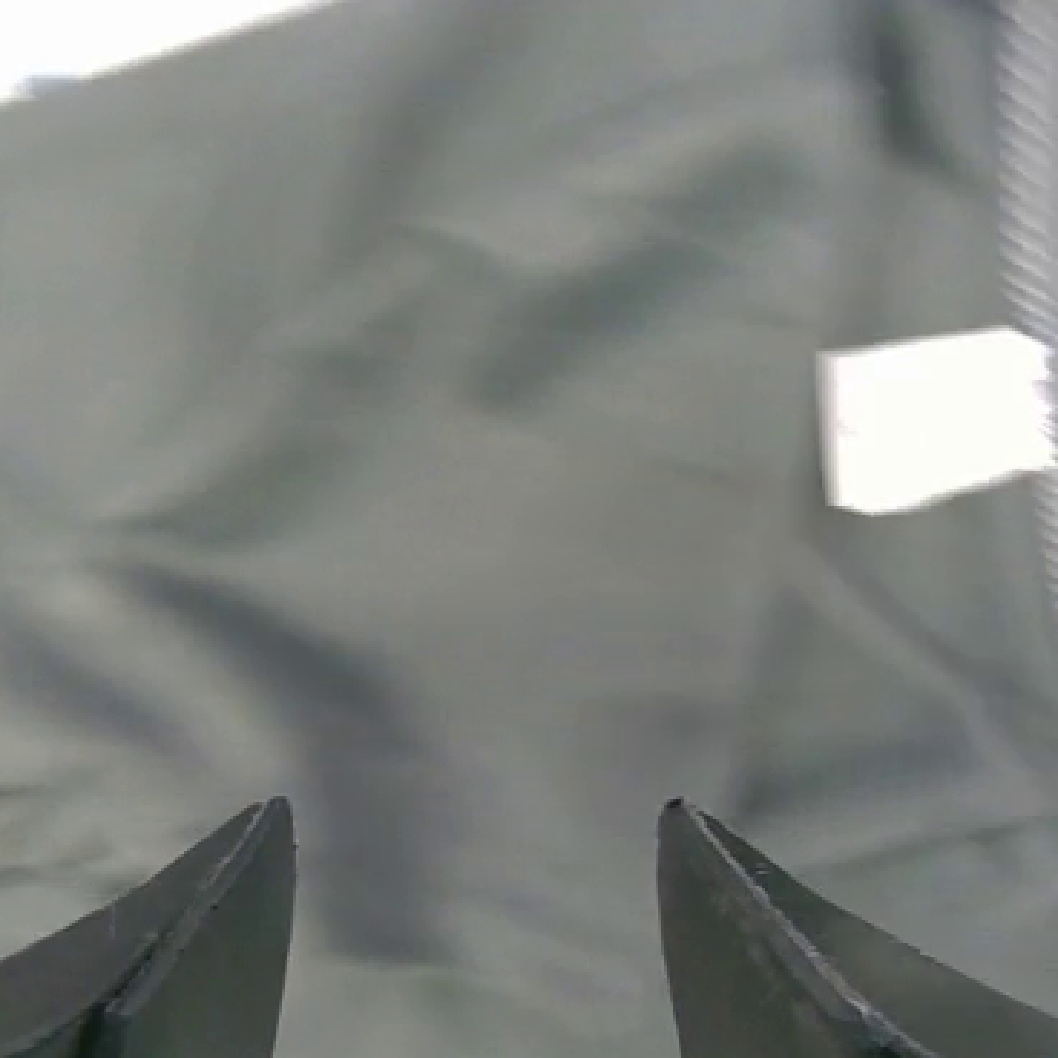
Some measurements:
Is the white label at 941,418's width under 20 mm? No.
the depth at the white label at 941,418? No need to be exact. 0.18 m.
